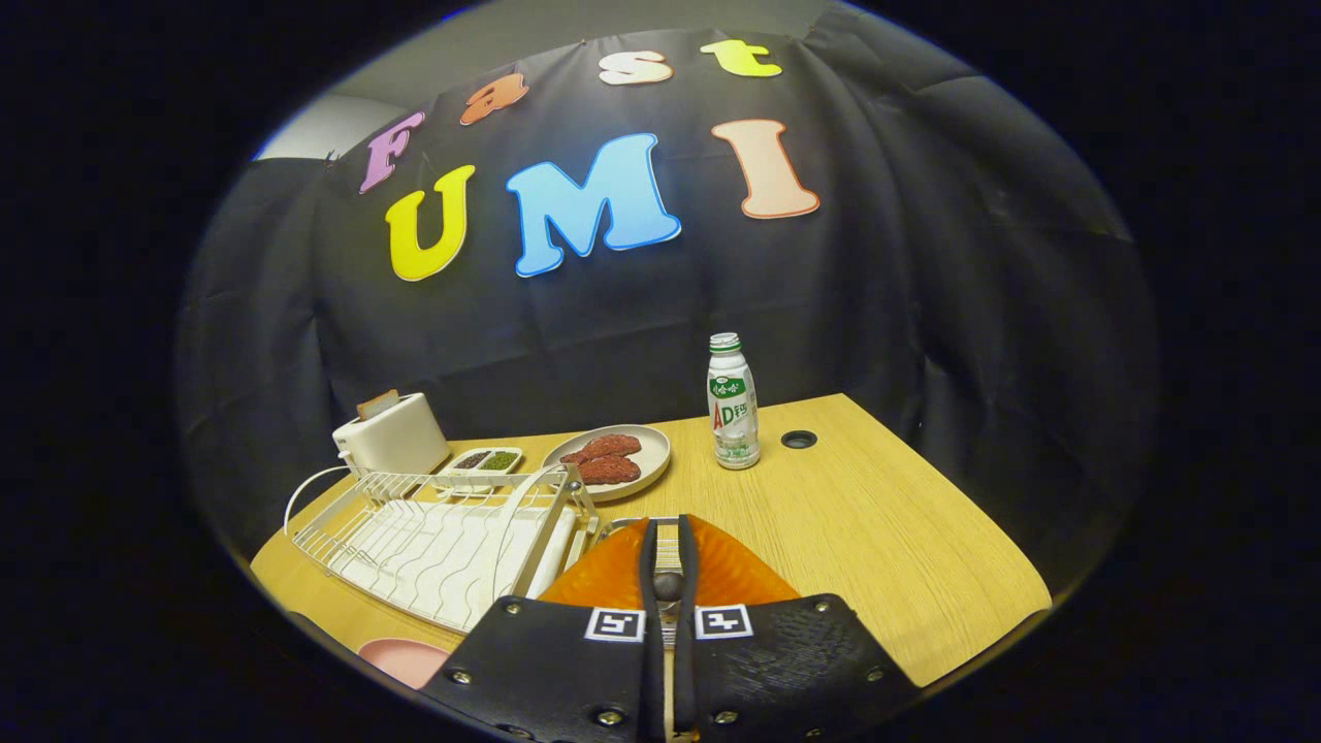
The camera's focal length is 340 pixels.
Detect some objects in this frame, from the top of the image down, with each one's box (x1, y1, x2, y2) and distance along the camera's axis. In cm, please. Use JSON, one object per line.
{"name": "colorful letter", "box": [711, 120, 819, 219], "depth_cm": 51.9}
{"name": "colorful letter", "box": [507, 133, 681, 278], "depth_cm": 52.6}
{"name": "colorful letter", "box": [385, 165, 475, 281], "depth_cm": 57.6}
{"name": "white green bottle", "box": [707, 332, 760, 470], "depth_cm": 39.4}
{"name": "white round plate", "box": [542, 424, 671, 504], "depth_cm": 48.6}
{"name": "red brown meat", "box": [559, 434, 641, 465], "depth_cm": 51.9}
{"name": "red brown meat", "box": [579, 455, 641, 485], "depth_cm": 45.0}

